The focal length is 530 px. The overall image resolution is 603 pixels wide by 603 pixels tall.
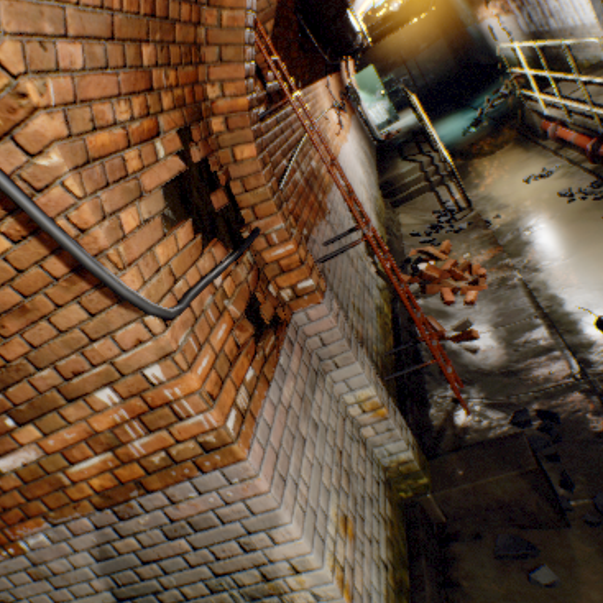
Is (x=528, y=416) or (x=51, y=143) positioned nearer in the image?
(x=51, y=143)

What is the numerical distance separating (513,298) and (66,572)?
18.2 ft

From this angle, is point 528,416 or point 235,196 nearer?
point 235,196

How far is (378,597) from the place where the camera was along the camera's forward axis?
279cm

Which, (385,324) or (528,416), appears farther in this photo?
(385,324)

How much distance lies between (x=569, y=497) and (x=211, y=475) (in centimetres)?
282

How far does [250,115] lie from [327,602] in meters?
2.47

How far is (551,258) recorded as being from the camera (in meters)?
7.18

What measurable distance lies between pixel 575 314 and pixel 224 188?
4.51 metres

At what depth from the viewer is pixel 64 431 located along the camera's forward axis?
220 cm

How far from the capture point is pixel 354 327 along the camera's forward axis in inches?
182

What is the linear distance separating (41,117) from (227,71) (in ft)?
5.28

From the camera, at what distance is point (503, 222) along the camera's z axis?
8965 millimetres

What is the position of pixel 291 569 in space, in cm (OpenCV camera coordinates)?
(-6, 119, 241)

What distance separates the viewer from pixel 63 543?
2555 mm

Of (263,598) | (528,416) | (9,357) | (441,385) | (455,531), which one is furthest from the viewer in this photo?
(441,385)

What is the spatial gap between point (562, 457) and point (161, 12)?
4.04m

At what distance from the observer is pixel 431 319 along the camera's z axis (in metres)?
6.37

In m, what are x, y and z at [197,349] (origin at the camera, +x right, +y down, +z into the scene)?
(-0.43, 0.19, 2.10)

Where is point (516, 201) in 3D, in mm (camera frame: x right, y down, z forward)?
(3616, -1745, 9460)

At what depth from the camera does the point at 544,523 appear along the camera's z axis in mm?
3717

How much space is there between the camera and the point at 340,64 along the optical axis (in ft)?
47.5

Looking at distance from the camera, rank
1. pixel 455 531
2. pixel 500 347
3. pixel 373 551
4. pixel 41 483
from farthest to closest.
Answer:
pixel 500 347
pixel 455 531
pixel 373 551
pixel 41 483
